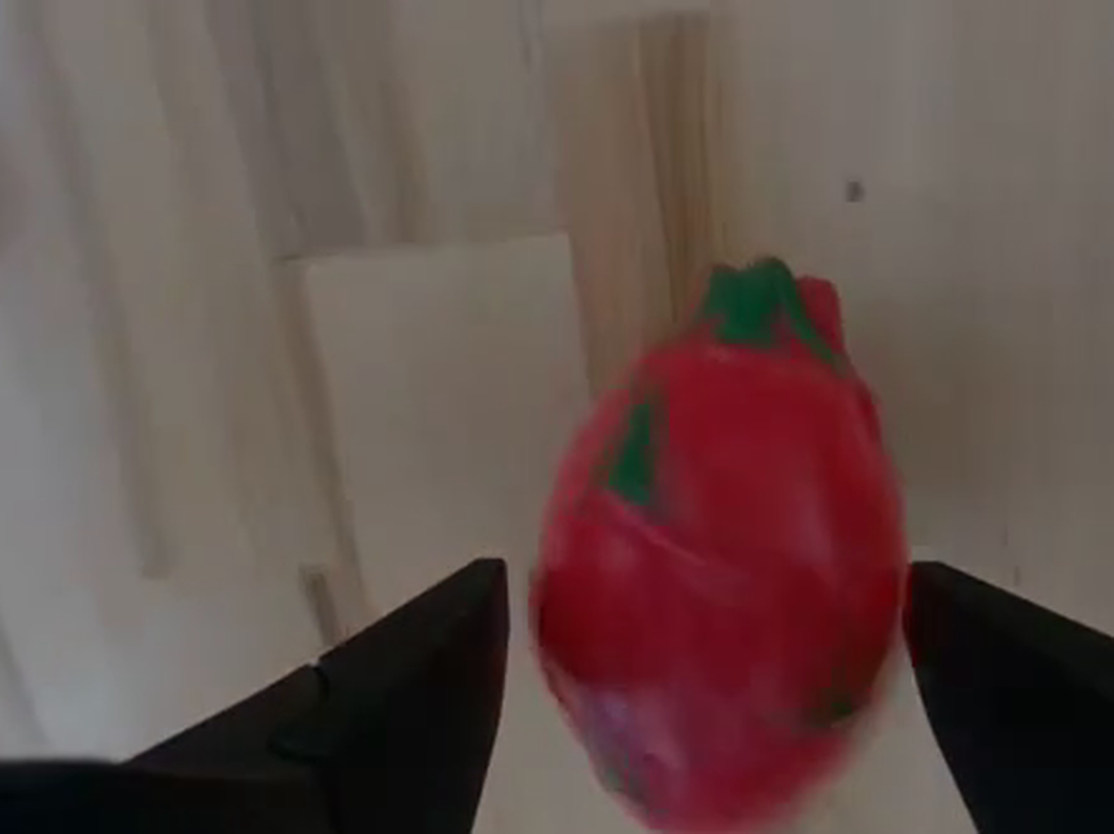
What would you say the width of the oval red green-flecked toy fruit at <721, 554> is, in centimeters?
Approx. 4.4 centimeters.
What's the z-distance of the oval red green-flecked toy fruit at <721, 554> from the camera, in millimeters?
Approx. 85 millimeters.
